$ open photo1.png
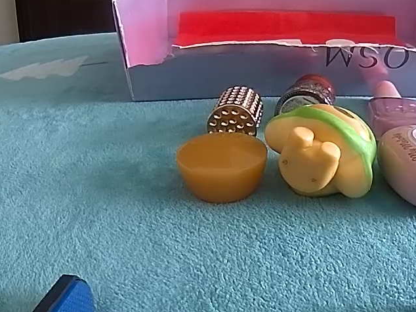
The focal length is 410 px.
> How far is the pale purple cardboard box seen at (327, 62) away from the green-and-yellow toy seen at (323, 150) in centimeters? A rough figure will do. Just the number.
12
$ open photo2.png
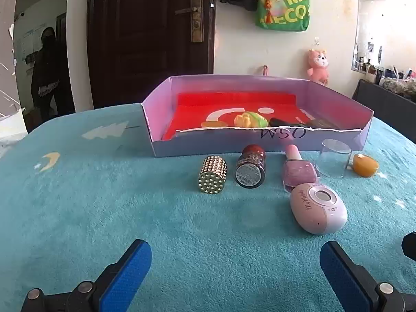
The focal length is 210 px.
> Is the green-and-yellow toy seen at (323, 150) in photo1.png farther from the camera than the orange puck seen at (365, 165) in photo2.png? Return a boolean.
False
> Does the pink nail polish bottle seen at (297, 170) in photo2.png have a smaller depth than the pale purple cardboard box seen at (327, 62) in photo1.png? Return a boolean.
True
